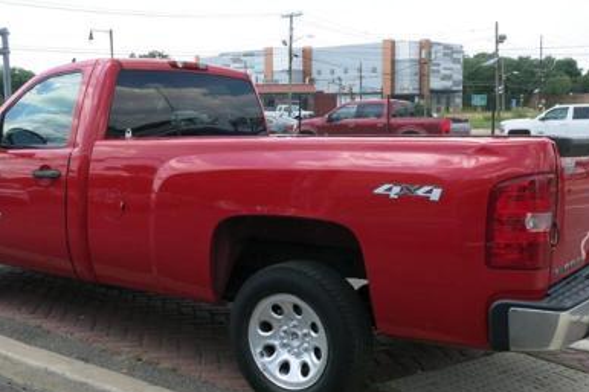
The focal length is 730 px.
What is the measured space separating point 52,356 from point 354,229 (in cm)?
213

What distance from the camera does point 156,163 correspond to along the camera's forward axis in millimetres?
3999

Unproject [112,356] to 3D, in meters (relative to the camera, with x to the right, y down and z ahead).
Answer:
(-1.11, 0.97, 4.40)

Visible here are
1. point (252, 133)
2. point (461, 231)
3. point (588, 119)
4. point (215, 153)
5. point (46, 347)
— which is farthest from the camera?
point (588, 119)

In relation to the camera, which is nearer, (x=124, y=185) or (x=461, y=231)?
(x=461, y=231)

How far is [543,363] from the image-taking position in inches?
181

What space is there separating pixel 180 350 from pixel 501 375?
1944 mm

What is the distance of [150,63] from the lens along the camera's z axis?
4.78m

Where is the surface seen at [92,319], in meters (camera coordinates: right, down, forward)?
(-1.45, 0.88, 5.18)

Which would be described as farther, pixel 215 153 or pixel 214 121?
pixel 214 121

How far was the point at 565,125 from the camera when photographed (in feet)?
85.8

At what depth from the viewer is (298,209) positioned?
3.45 metres

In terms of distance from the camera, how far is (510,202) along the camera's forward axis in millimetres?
2979

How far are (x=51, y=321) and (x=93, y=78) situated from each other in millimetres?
1786

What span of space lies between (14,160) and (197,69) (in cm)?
138

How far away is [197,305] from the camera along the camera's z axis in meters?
5.53

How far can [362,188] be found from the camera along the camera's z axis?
10.7 ft

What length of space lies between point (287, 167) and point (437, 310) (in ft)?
3.14

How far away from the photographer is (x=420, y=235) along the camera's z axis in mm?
3134

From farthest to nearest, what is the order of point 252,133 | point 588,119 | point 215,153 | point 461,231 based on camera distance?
point 588,119 > point 252,133 > point 215,153 > point 461,231

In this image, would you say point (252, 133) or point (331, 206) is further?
point (252, 133)

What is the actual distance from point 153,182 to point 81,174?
0.63 meters

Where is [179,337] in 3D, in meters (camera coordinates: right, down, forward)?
(-0.76, 0.94, 4.82)
